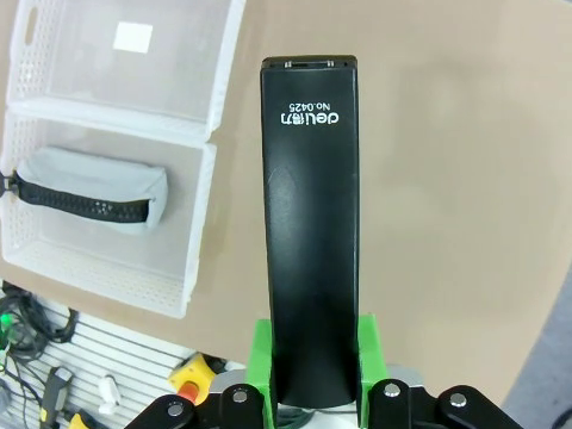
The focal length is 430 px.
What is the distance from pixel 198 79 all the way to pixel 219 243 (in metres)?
0.207

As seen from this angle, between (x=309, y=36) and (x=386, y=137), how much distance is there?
0.149 metres

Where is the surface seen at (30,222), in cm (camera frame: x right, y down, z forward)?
(-36.7, 0.9, 54.7)

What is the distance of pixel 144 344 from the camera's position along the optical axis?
74.6cm

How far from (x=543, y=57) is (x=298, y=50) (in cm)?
29.9

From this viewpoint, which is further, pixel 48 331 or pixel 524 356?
pixel 48 331

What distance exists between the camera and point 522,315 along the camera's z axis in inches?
20.61

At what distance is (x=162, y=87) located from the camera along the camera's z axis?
50.5 centimetres

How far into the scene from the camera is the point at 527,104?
0.454m

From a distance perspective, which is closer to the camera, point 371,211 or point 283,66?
point 283,66

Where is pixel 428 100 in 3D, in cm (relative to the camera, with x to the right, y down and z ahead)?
(16.4, -13.3, 47.2)

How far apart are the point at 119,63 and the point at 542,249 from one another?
1.962ft

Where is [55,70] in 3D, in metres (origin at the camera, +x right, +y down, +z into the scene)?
(-0.318, -0.196, 0.515)

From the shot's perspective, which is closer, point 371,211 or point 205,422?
point 205,422

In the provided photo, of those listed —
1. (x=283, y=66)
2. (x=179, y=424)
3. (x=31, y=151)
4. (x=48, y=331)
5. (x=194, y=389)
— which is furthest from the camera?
(x=48, y=331)

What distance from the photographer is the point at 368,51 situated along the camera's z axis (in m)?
0.466

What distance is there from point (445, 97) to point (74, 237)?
0.527 metres

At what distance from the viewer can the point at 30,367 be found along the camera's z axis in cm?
80.5

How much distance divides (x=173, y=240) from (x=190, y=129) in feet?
0.512

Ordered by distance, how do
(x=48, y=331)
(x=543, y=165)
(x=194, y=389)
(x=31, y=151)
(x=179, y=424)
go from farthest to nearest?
(x=48, y=331) > (x=194, y=389) > (x=31, y=151) > (x=543, y=165) > (x=179, y=424)

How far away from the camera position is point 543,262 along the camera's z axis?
501mm

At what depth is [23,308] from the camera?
0.756 metres

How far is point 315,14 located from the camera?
46.3cm
